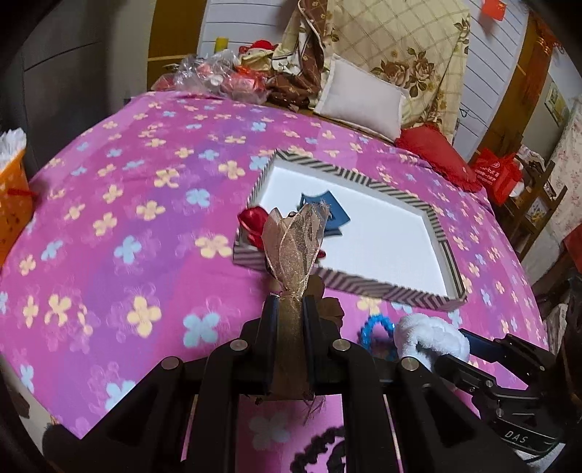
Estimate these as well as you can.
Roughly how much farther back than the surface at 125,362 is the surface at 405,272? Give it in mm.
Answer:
about 158mm
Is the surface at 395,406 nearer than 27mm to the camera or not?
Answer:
nope
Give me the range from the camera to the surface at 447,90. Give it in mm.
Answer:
about 694mm
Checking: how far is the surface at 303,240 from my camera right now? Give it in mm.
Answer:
about 142mm
